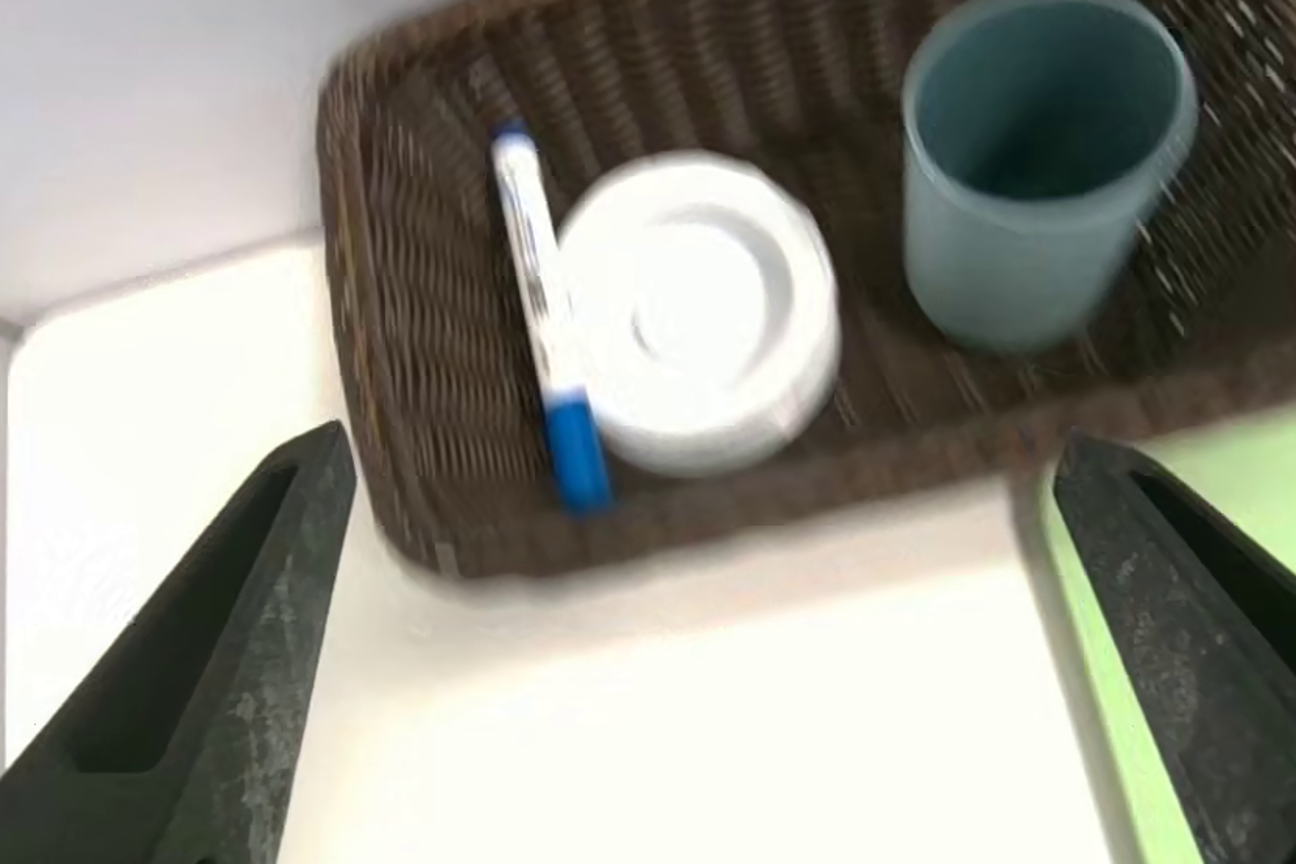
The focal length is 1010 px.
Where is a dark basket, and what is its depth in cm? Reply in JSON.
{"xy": [721, 38], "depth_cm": 35.7}
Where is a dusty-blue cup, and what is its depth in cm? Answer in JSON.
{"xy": [1047, 77], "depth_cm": 31.5}
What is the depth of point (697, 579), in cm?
38.1
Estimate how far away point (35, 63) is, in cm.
34.4
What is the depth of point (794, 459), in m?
0.37
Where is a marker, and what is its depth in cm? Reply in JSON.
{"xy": [513, 155], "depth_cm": 38.3}
